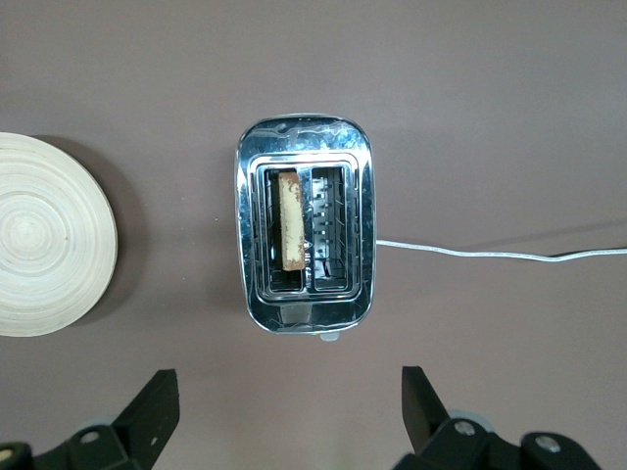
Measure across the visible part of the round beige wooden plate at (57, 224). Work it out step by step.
Physical size ~ 27.0 cm
Edges: (58, 149), (58, 329)
Apparent size = 329 - 149 = 180 px
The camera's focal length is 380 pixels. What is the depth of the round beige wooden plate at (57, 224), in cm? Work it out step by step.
Distance = focal length * physical size / apparent size = 380 * 27.0 / 180 = 57.0 cm
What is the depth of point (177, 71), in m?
0.559
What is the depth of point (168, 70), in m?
0.558
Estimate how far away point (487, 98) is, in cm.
58.3
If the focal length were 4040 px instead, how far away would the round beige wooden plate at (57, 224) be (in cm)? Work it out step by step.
Distance = focal length * physical size / apparent size = 4040 * 27.0 / 180 = 606.0 cm
